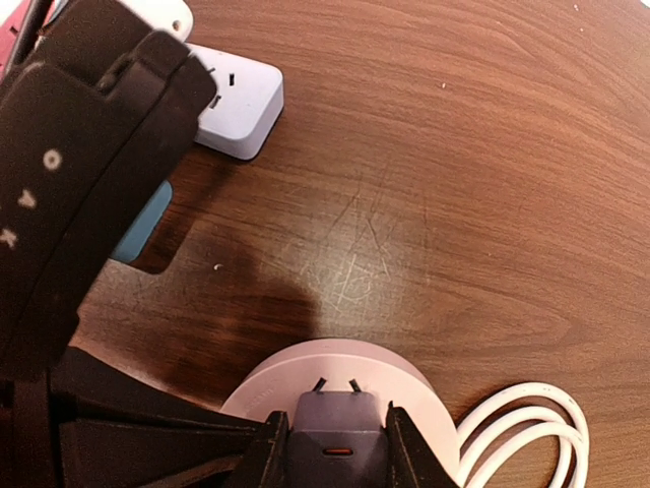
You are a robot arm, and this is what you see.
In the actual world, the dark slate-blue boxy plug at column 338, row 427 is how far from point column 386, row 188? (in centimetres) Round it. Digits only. 12
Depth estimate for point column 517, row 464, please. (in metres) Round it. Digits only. 0.15
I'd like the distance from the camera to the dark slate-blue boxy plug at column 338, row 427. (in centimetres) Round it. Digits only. 9
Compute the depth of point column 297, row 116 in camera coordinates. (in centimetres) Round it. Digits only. 17
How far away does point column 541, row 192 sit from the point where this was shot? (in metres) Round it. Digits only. 0.18
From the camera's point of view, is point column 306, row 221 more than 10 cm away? Yes
